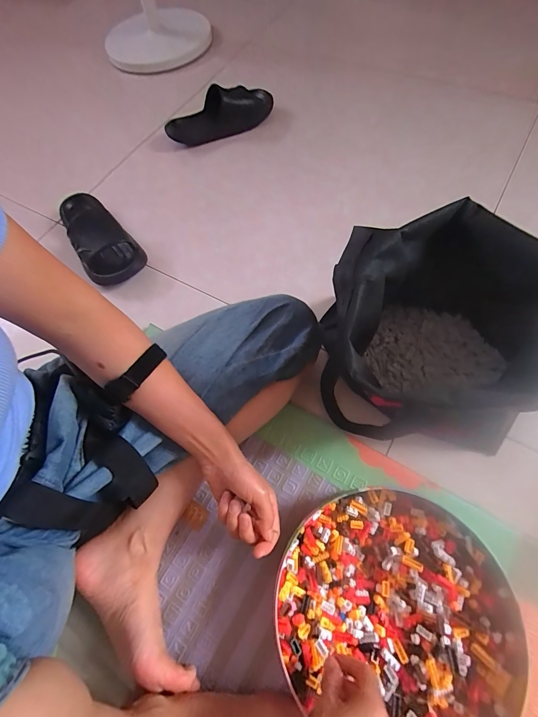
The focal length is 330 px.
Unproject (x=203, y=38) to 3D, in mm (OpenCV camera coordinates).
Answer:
(-203, -986, 1017)

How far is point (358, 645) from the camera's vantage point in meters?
0.356

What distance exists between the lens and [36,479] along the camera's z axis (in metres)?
0.295

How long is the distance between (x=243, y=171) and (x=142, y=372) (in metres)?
0.627

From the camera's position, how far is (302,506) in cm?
44.5

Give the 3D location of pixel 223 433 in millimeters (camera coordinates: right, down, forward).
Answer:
(-52, 85, 377)

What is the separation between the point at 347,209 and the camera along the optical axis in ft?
2.202

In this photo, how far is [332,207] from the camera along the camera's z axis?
26.92 inches

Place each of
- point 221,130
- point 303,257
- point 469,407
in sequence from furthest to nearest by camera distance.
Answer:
point 221,130
point 303,257
point 469,407

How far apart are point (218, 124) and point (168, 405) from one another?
77.1 centimetres

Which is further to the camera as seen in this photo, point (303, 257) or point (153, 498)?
point (303, 257)

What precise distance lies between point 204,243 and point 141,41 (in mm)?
921

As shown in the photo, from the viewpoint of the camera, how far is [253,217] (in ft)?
2.308

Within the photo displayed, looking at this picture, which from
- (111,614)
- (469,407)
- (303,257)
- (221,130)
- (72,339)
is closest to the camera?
(72,339)

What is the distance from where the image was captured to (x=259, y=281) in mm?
615

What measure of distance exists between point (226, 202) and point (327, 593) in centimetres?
73.1

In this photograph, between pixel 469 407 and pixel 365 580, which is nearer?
pixel 365 580

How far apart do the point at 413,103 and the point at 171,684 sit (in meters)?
1.190

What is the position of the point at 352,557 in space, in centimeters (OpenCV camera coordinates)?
(10.2, 24.2, 39.9)

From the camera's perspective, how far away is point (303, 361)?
0.428 metres

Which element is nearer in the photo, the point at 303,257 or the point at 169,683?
the point at 169,683

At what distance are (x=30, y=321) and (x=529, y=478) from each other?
2.028ft

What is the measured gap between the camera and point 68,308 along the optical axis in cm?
31.0
